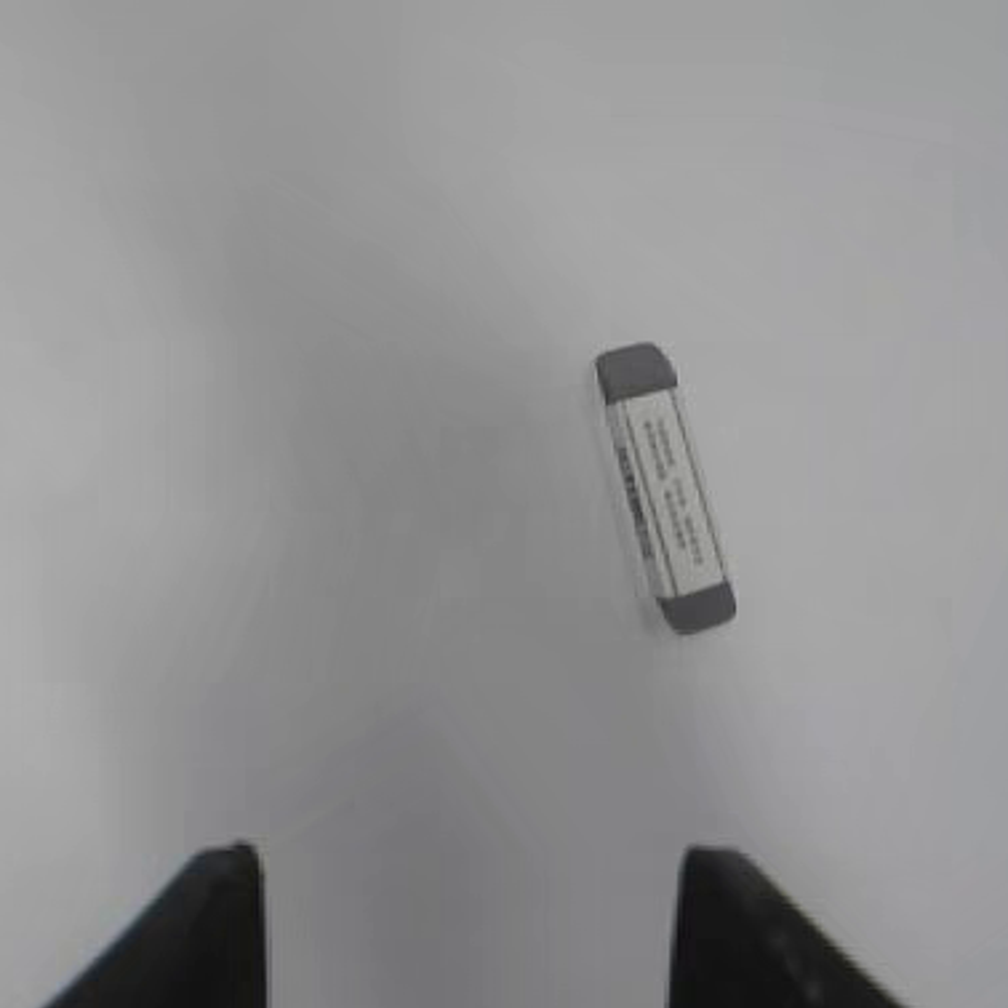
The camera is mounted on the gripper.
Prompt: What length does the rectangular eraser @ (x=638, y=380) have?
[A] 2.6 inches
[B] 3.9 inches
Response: A

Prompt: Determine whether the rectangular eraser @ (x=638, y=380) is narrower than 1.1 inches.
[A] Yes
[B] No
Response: A

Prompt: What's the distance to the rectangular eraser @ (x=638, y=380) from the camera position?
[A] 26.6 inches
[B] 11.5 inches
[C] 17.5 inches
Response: B

